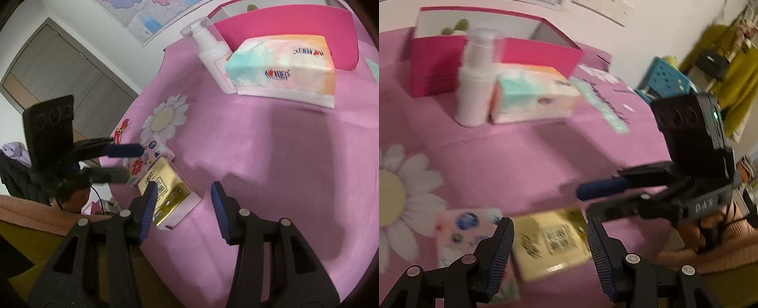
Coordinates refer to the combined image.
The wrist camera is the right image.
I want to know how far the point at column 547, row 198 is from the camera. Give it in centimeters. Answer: 19.6 cm.
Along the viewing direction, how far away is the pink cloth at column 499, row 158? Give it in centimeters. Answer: 20.1 cm.
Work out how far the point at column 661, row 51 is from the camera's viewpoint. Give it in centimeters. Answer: 78.5 cm.
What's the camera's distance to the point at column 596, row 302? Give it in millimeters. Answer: 142 mm.
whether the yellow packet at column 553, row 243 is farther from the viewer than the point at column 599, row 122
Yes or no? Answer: No.
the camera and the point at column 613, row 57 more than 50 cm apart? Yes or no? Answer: Yes.
